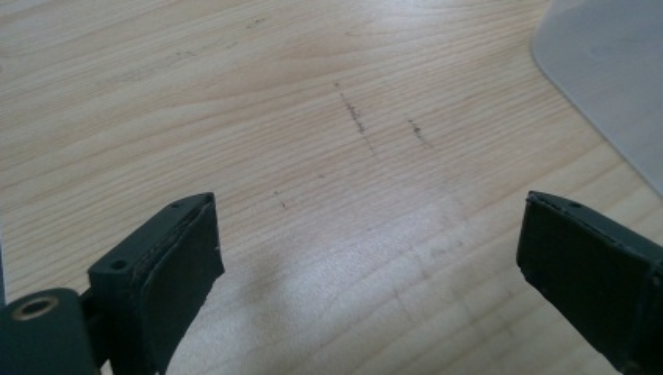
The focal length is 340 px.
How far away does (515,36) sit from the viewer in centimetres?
16.1

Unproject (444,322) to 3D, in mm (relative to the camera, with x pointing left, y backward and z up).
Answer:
(-38, -113, -45)

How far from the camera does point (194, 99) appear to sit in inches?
6.07

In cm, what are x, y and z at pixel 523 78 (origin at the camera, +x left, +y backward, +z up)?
(-8.6, -15.1, 4.9)

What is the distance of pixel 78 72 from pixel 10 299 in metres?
0.105

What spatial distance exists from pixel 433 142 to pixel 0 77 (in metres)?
0.208

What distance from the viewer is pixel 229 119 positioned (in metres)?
0.149

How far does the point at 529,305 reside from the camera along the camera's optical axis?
114mm

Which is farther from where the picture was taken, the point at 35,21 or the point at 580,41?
the point at 35,21

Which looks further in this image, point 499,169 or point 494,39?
point 494,39

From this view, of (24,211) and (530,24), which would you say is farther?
(530,24)

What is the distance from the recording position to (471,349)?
11.0cm

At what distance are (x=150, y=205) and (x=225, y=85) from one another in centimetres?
6.3

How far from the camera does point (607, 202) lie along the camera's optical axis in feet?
0.416

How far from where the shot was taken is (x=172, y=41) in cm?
16.9

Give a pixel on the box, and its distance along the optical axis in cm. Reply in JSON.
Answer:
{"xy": [618, 71], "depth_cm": 15.1}

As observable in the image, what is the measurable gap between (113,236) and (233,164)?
0.053 m

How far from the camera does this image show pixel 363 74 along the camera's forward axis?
156mm
